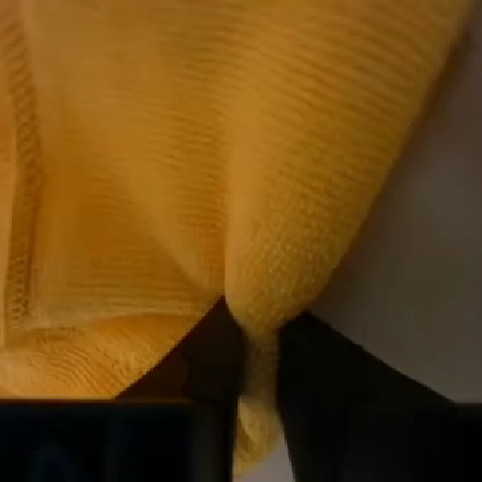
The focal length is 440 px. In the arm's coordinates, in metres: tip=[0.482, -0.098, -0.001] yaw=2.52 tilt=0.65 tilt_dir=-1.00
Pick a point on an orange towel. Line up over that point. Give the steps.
Orange towel: pixel (260, 289)
Spot straight below the gripper: (264, 320)
Error right in the picture ≈ 0.006 m
Error up in the picture ≈ 0.010 m
Picture right, in the arm's axes = (cos(yaw), sin(yaw)) = (cos(2.52), sin(2.52)) = (-0.813, 0.582)
Picture up, in the arm's axes = (-sin(yaw), cos(yaw)) = (-0.582, -0.813)
Move = error right × picture right + error up × picture up = 0.006 × (-0.813, 0.582) + 0.010 × (-0.582, -0.813) = (-0.011, -0.005) m
New position = tip + move = (0.482, -0.098) + (-0.011, -0.005) = (0.471, -0.103) m
Length of the move = √((-0.011)² + (-0.005)²) = 0.012 m
Lined up already (within 0.02 m)? 0.012 < 0.02, so yes
